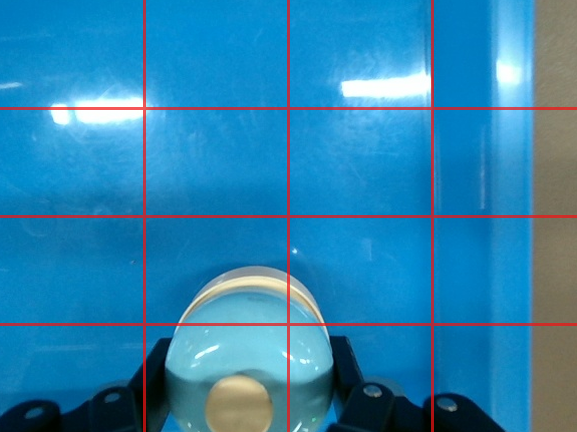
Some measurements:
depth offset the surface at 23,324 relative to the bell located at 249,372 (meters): 0.061
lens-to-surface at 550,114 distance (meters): 0.159
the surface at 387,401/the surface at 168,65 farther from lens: surface at 168,65
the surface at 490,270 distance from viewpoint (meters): 0.139
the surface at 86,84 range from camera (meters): 0.159
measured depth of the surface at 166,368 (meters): 0.127
